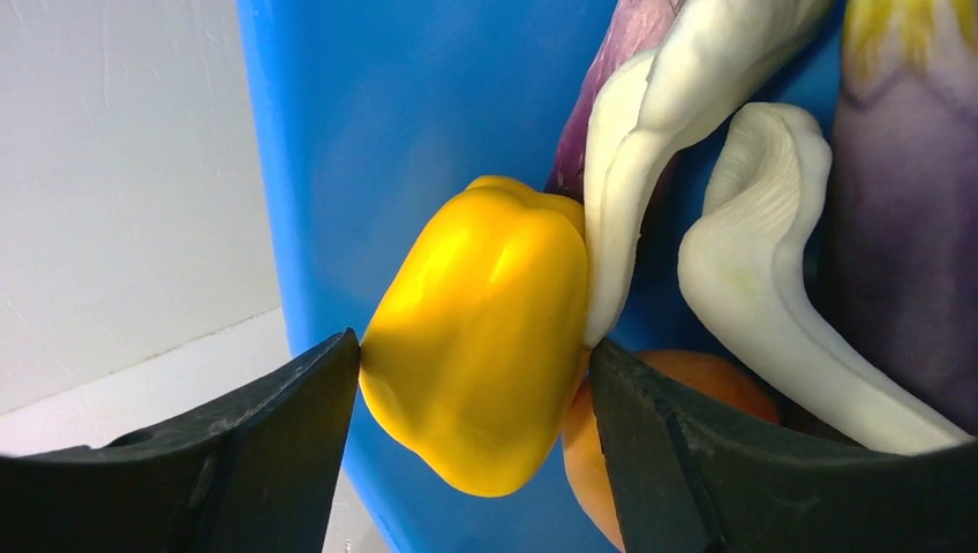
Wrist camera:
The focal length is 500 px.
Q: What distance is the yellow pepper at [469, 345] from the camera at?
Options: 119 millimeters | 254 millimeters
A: 119 millimeters
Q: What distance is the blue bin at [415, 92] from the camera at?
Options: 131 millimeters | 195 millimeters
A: 131 millimeters
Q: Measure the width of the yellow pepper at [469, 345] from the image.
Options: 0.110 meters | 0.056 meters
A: 0.056 meters
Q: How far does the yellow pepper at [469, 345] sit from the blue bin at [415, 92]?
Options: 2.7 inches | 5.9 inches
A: 2.7 inches
